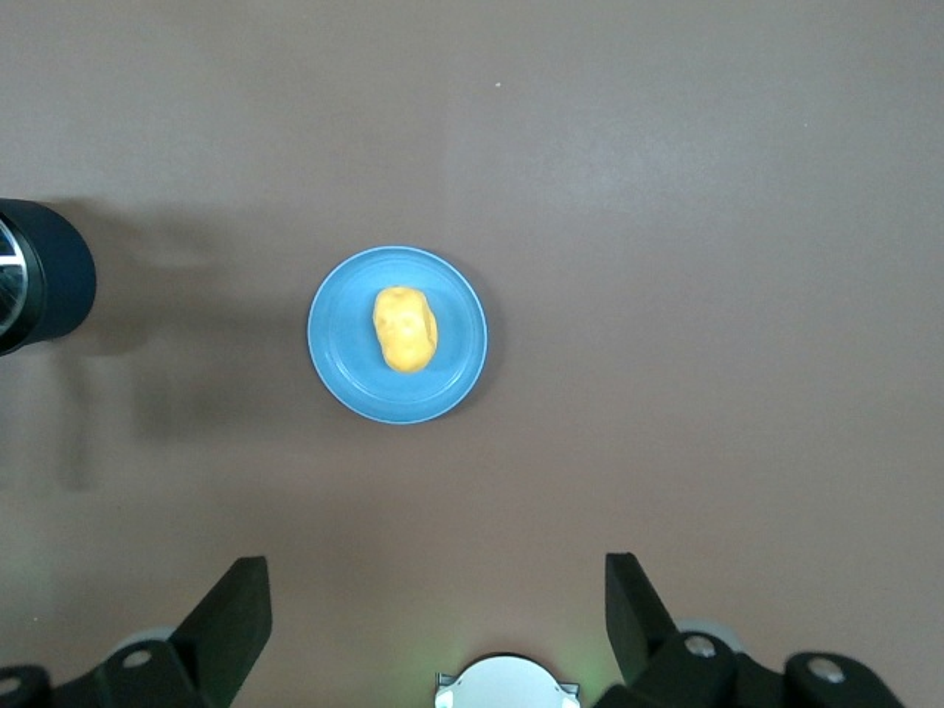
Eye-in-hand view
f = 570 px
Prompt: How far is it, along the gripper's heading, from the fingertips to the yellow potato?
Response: roughly 434 millimetres

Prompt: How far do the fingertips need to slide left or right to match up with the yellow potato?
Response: 58 millimetres to the left

